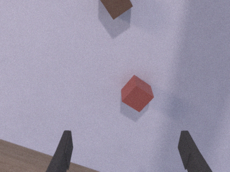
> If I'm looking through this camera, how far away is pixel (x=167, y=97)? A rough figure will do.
~32 cm
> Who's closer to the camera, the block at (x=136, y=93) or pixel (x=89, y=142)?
the block at (x=136, y=93)
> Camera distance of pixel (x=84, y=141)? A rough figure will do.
~36 cm
